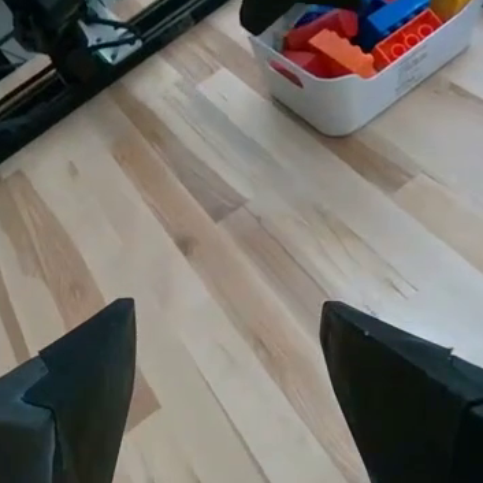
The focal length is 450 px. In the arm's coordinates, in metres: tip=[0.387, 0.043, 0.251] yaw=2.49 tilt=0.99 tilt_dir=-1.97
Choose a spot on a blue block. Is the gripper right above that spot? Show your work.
Blue block: at (390, 18)
Spot straight below the gripper: (339, 456)
Gap right in the picture ≈ 0.118 m
Gap up in the picture ≈ 0.355 m
Picture right, in the arm's axes = (cos(yaw), sin(yaw)) = (cos(2.49), sin(2.49)) = (-0.795, 0.606)
Picture up, in the arm's axes = (-sin(yaw), cos(yaw)) = (-0.606, -0.795)
Move = gap right · picture right + gap up · picture up = 0.118 · (-0.795, 0.606) + 0.355 · (-0.606, -0.795) = (-0.309, -0.211) m
Goal = tip + move = (0.387, 0.043) + (-0.309, -0.211) = (0.078, -0.168) m
Length of the move = √((-0.309)² + (-0.211)²) = 0.374 m
Lined up (within 0.02 m)? 0.374 ≥ 0.02, so no
